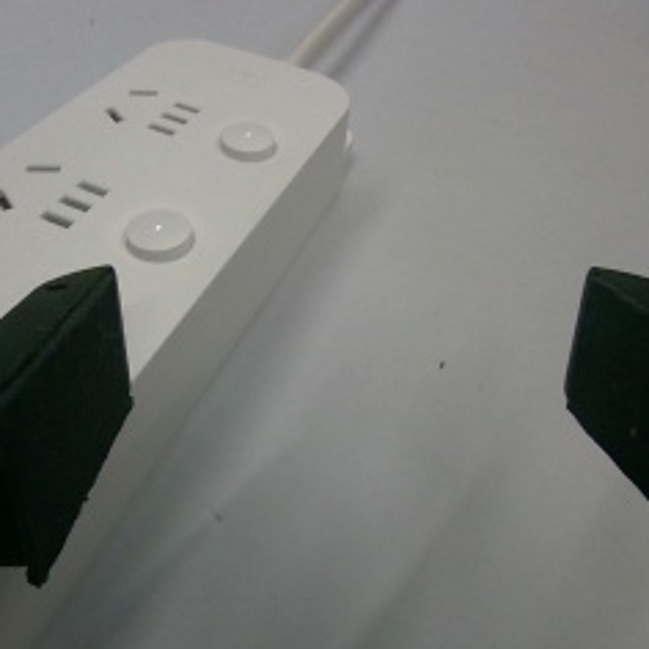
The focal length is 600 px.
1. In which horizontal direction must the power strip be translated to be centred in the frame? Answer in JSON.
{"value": "right"}
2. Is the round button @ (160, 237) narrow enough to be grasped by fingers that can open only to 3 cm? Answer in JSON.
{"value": true}
